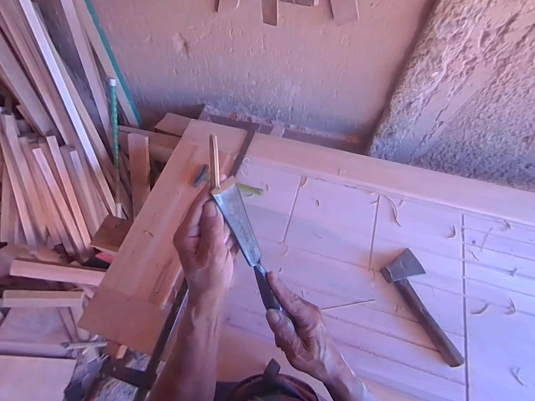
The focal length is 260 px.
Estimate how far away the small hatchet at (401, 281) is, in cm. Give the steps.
Edges: (391, 260), (464, 361)
Real size ≈ 33.2 cm
Size in the image = sqrt((464 - 391)^2 + (361 - 260)^2) = 125 px
Distance from the camera = focal length * real size / size in the image = 260 * 33.2 / 125 = 69.1 cm
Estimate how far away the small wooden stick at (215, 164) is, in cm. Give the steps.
Edges: (213, 133), (215, 188)
Real size ≈ 6.2 cm
Size in the image = sqrt((215 - 213)^2 + (188 - 133)^2) = 55 px
Distance from the camera = focal length * real size / size in the image = 260 * 6.2 / 55 = 29.3 cm
